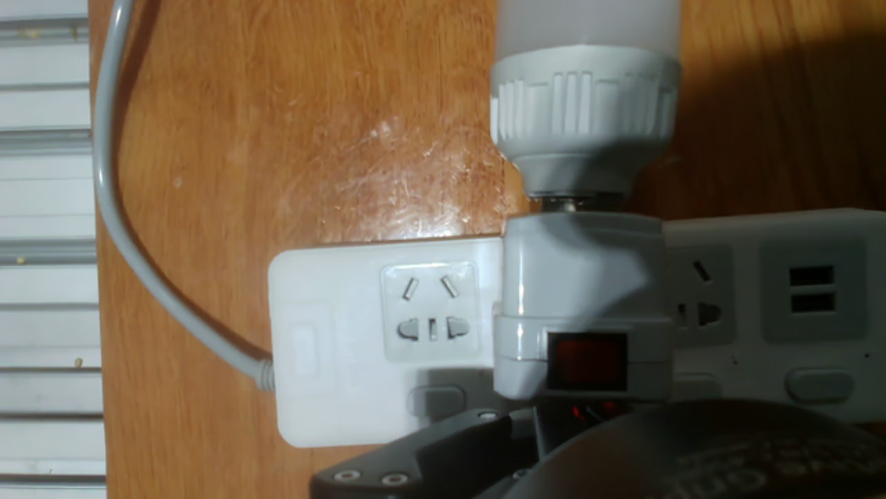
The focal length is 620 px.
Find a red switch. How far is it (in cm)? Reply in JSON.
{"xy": [582, 362], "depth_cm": 14.9}
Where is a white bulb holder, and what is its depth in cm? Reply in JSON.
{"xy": [582, 319], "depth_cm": 15.0}
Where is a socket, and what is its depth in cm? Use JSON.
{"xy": [432, 308], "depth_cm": 21.8}
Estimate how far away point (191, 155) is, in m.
0.251
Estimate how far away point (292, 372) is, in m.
0.221
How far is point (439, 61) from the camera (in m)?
0.243
